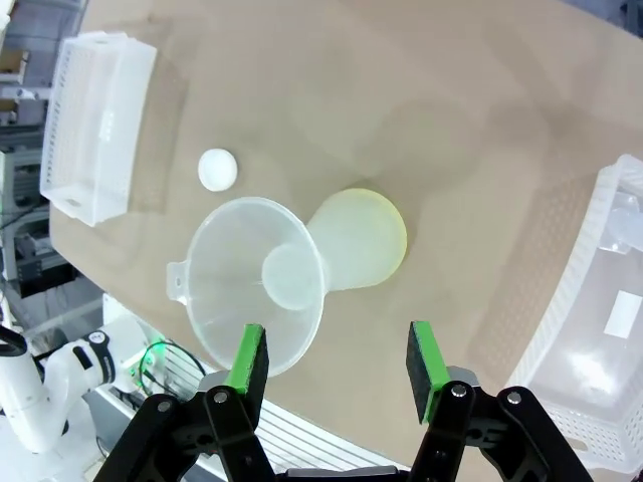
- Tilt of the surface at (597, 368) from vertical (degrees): 90
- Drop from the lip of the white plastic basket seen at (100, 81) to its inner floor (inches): 3
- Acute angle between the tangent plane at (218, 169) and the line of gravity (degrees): 89
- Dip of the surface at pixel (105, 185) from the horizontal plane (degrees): 83
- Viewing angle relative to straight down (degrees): 24
